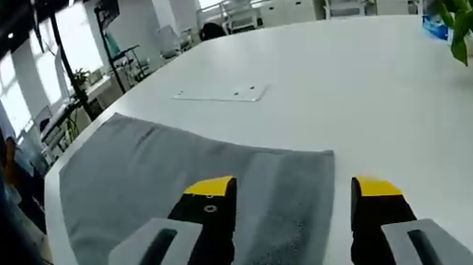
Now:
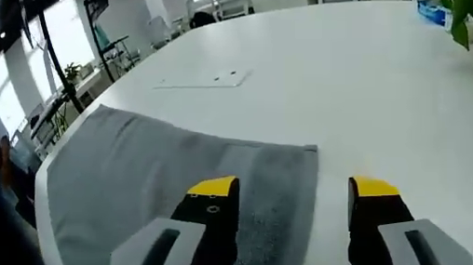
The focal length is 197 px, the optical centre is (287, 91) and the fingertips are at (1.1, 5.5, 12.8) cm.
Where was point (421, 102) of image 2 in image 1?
[423, 114]
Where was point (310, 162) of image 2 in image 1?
[328, 165]
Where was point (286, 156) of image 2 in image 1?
[306, 161]
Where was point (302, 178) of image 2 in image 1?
[321, 180]
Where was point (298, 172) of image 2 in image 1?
[317, 175]
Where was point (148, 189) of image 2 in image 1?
[174, 193]
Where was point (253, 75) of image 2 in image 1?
[271, 90]
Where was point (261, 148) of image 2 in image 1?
[285, 154]
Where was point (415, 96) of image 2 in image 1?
[418, 108]
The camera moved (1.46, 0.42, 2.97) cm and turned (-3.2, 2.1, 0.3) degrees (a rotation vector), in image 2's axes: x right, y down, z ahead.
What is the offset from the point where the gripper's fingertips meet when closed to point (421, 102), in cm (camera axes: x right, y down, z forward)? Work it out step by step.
Match in image 1: (423, 114)
Lens distortion: too large to triangulate
Depth ≈ 19.2 cm
Right of the camera ≈ 15.6 cm
Down from the camera ≈ 1.3 cm
From the fingertips = (right, down, depth) - fingertips = (15.6, 1.3, 19.2) - (1.1, 5.5, 12.8) = (14.5, -4.2, 6.4) cm
Between the fingers? no
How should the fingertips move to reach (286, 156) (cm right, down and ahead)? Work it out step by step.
Match in image 1: (306, 161)
Lens distortion: too large to triangulate
Depth ≈ 17.7 cm
Right of the camera ≈ -0.1 cm
Down from the camera ≈ 6.1 cm
From the fingertips = (right, down, depth) - fingertips = (-0.1, 6.1, 17.7) - (1.1, 5.5, 12.8) = (-1.2, 0.6, 4.9) cm
Between the fingers? no
